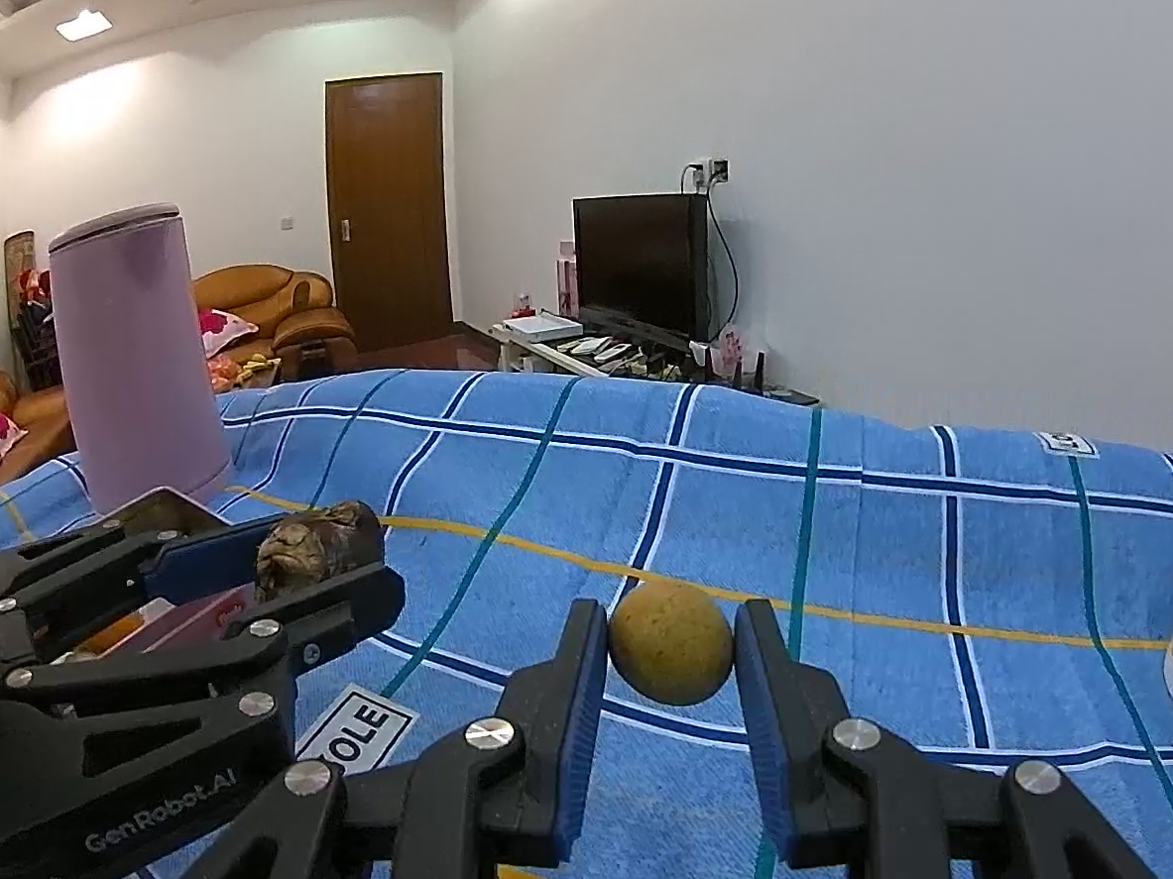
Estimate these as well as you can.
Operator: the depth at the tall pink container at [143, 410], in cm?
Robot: 31.3 centimeters
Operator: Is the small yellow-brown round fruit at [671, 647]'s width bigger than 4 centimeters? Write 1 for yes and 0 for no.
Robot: 0
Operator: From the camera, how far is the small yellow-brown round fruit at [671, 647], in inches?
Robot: 4.5 inches
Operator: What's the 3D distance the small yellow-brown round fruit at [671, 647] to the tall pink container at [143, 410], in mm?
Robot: 429 millimeters
